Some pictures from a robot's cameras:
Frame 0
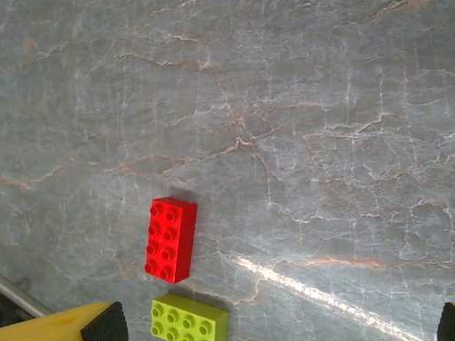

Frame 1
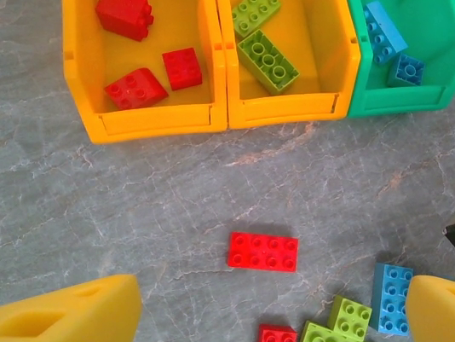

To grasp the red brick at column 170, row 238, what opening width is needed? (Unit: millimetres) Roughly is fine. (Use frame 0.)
That'd be about 37 mm.
